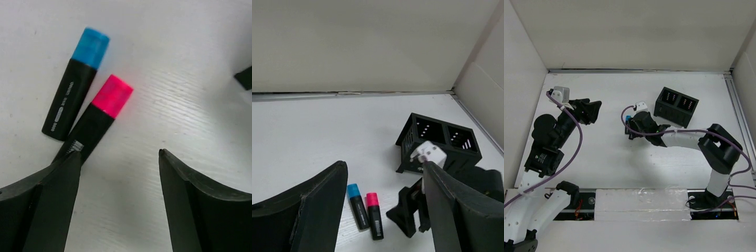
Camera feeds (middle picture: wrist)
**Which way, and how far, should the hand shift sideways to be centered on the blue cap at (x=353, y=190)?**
left: 84 mm

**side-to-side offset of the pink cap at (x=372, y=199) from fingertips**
left: 41 mm

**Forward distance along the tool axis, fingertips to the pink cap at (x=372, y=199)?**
roughly 136 mm

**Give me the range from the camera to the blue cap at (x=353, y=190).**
roughly 511 mm

